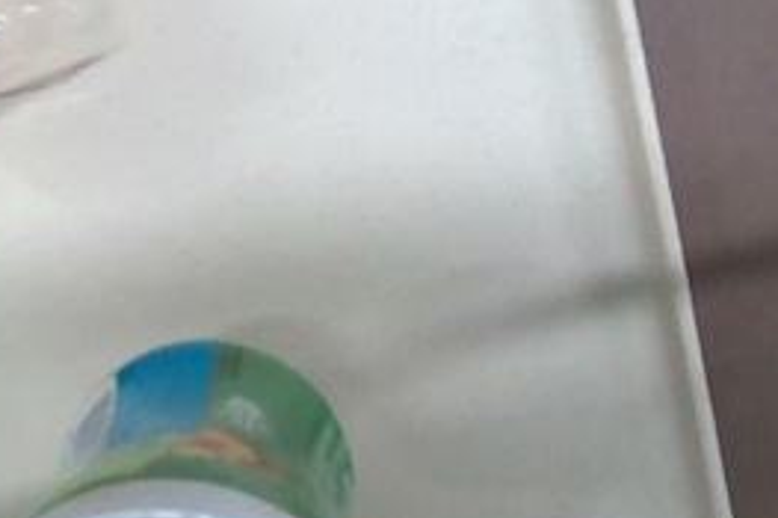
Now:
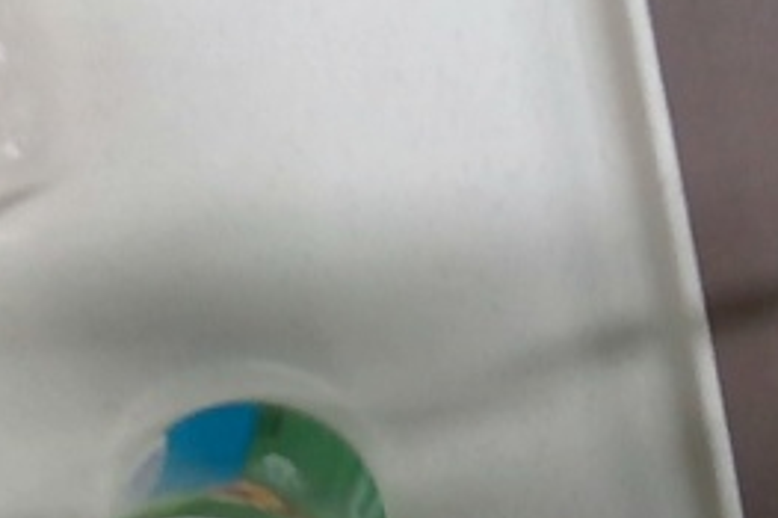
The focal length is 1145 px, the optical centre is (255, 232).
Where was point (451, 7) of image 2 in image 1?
out of view
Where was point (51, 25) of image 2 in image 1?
out of view
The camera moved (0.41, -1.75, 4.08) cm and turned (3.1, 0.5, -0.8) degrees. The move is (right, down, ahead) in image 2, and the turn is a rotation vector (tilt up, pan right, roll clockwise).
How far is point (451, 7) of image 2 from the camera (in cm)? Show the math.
Same point in image 1: out of view, so can't triangulate
Depth ≈ 20.0 cm
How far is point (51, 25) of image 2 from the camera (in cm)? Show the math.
Same point in image 1: out of view, so can't triangulate
Depth ≈ 20.7 cm
